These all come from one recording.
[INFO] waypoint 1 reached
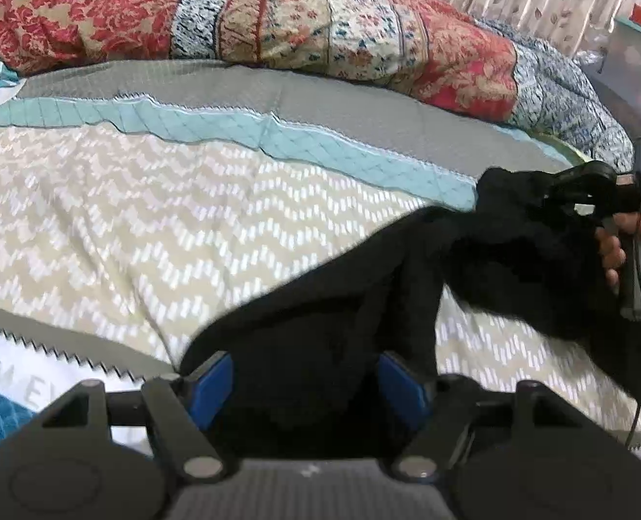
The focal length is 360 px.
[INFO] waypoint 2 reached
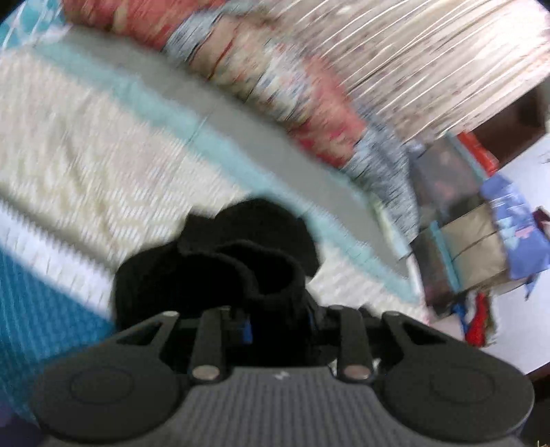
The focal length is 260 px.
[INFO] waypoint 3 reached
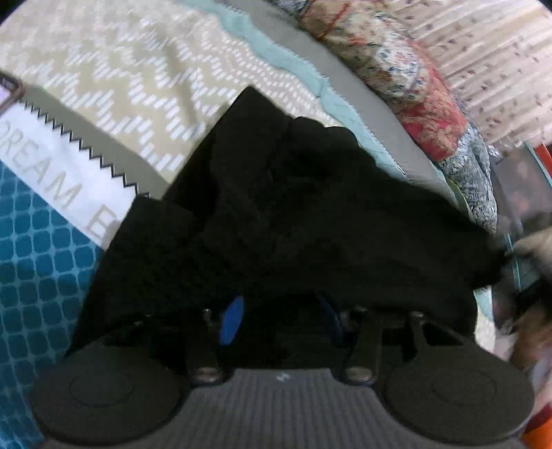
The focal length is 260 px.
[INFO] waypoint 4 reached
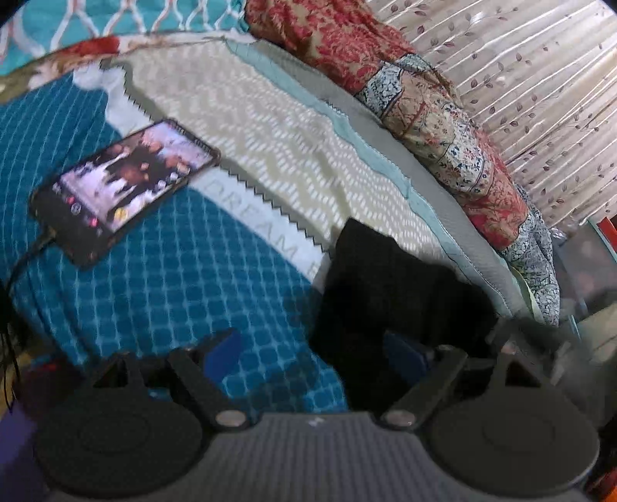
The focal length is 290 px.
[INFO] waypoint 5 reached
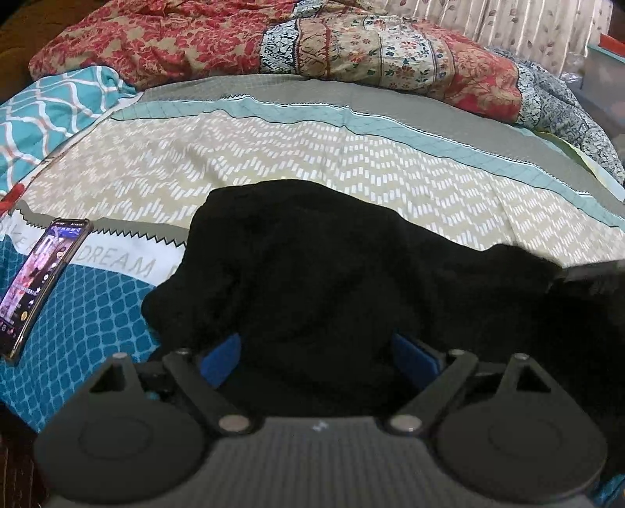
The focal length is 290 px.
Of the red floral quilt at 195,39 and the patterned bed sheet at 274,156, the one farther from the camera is the red floral quilt.
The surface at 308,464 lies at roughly 1.9 in from the camera.
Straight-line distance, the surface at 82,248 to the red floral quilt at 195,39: 22.7 in.
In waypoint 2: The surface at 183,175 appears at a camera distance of 14.4 in.
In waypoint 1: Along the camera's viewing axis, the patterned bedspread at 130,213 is 10.4 in out.
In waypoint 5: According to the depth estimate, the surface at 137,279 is 7.0 in from the camera.
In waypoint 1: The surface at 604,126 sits 24.5 in from the camera.
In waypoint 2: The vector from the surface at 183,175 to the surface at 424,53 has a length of 52.3 in.
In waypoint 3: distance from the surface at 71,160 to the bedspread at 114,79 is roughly 2.9 in
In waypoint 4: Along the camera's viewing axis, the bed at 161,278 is 5.9 in out.
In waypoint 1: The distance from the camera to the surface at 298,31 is 19.4 in.
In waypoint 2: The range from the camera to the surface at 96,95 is 11.6 in.
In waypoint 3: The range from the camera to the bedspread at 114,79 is 4.9 in.
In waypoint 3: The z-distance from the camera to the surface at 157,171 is 5.1 in.
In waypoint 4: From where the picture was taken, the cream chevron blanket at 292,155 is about 12.0 in away.
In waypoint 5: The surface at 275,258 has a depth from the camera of 7.0 in.
